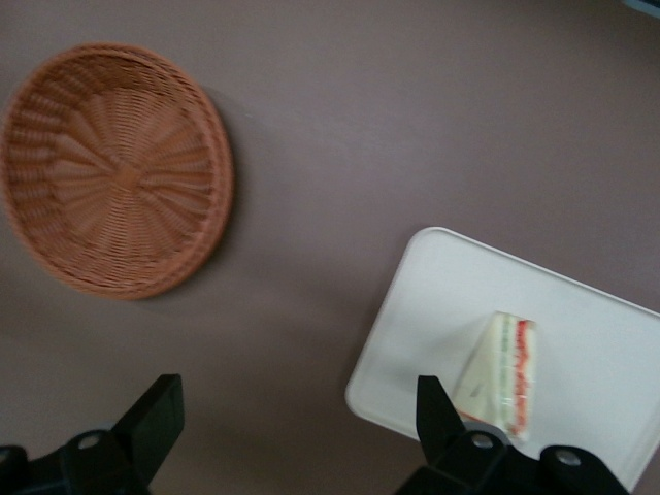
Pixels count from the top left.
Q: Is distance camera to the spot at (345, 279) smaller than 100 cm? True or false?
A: true
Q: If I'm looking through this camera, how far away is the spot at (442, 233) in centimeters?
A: 48.8
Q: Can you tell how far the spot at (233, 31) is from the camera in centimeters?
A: 48.3
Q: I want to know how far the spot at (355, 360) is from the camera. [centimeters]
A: 52.0
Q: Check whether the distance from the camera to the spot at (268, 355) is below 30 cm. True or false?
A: false
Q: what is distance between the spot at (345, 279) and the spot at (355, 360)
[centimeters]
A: 10.7
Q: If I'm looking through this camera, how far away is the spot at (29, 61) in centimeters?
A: 50.9
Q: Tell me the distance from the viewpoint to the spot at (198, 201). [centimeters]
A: 49.7
